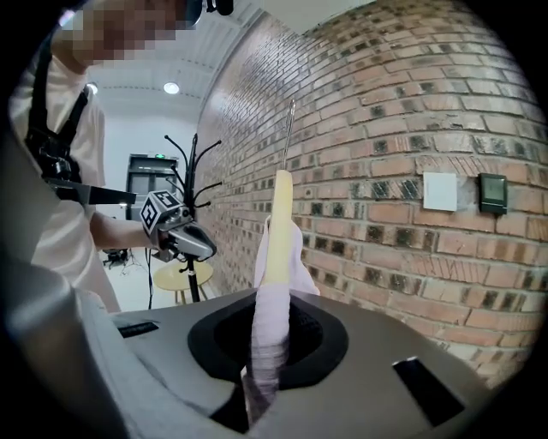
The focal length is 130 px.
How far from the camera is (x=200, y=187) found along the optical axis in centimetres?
219.1

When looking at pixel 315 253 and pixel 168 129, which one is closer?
pixel 315 253

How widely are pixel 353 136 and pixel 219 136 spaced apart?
1626 mm

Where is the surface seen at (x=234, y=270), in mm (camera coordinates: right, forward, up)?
(-350, 1093, -463)

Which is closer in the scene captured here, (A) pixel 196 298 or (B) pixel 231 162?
(A) pixel 196 298

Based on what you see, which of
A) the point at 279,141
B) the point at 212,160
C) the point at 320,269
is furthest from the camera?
the point at 212,160

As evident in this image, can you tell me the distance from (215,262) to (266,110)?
172.8 centimetres

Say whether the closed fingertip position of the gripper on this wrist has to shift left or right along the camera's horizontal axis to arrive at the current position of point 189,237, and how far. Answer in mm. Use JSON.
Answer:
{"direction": "left", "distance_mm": 171}

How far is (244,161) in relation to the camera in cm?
88.9

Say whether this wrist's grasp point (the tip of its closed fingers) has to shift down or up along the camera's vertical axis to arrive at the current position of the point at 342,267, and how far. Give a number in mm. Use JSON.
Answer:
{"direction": "down", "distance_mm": 108}

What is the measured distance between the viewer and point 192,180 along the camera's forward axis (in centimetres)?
61.1

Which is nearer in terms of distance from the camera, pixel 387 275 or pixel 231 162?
pixel 387 275

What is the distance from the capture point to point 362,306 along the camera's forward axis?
12.80 inches

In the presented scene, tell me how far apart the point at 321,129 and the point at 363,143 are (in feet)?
0.58

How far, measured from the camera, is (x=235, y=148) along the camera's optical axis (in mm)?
1029

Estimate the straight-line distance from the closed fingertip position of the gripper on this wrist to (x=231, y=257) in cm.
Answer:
112.3

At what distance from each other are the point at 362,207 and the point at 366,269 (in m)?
0.19

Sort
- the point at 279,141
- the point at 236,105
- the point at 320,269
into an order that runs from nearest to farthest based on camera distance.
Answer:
the point at 320,269
the point at 279,141
the point at 236,105

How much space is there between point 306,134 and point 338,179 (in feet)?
0.83

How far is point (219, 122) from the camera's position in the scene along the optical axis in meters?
1.49

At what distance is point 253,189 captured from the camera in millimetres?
791

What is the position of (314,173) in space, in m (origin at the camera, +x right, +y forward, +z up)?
(0.157, 0.463, 0.171)

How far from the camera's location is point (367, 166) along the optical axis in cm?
31.8

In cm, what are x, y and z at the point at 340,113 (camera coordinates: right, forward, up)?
(24.0, 35.7, 37.6)

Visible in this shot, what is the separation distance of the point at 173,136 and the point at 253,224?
4.13 metres

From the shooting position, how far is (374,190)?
1.018 ft

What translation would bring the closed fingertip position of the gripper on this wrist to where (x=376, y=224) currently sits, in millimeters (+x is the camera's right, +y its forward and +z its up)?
(299, 204, 38)
